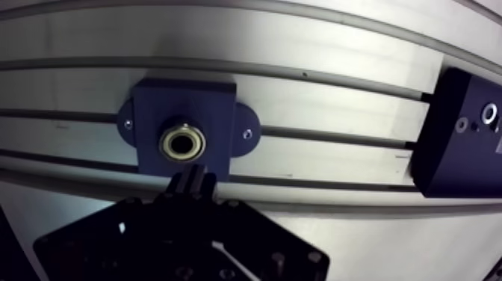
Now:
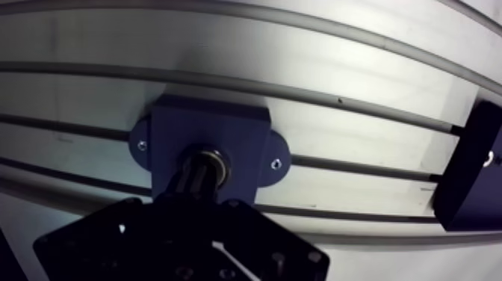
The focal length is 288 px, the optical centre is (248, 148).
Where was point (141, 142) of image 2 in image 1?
[127, 121]
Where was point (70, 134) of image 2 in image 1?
[66, 121]
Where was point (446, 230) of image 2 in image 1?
[425, 196]
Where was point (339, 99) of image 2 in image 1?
[304, 73]
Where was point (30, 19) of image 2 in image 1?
[26, 21]
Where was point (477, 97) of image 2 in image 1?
[443, 64]
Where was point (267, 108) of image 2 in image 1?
[235, 84]
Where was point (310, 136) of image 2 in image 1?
[279, 108]
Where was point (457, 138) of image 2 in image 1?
[427, 105]
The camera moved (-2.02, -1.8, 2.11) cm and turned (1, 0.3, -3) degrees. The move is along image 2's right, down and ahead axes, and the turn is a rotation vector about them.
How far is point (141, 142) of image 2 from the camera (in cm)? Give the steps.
Match in image 1: (127, 121)
Lens distortion: too large to triangulate
Depth by eye ≈ 19.6 cm
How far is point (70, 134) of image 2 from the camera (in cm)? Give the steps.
Match in image 1: (66, 121)
Lens distortion: too large to triangulate
Depth by eye ≈ 20.3 cm
